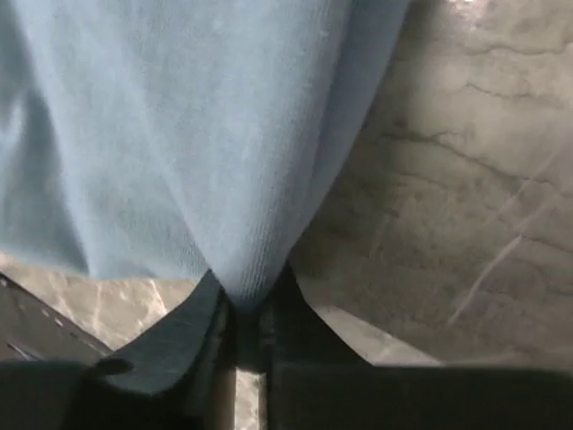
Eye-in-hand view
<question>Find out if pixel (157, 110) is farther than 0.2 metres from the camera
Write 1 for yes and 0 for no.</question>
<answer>0</answer>
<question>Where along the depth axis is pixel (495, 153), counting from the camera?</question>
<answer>9.7 centimetres</answer>
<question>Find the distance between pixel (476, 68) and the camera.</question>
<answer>9.1 centimetres</answer>
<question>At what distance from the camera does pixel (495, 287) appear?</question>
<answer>11.3 centimetres</answer>
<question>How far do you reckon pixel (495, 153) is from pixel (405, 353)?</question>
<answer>6.4 centimetres</answer>
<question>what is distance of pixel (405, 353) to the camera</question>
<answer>14.2 centimetres</answer>
